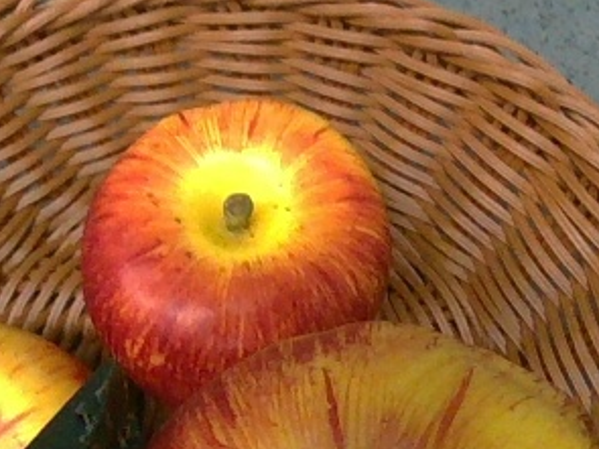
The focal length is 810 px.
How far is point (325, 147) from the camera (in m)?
0.177
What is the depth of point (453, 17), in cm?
21.1
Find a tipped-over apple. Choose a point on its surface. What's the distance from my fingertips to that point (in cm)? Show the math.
Where the fingertips would meet: at (353, 376), depth ≈ 10.2 cm
Tipped-over apple: at (234, 228), depth ≈ 16.6 cm
Ahead = object depth - fingertip depth = 16.6 - 10.2 = 6.4 cm
Right of the fingertips ≈ -1.9 cm
Down from the fingertips ≈ -1.7 cm
Total distance = √(ahead² + right² + down²) = √(6.4² + (-1.9)² + (-1.7)²) = 6.9 cm
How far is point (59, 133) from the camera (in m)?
0.227
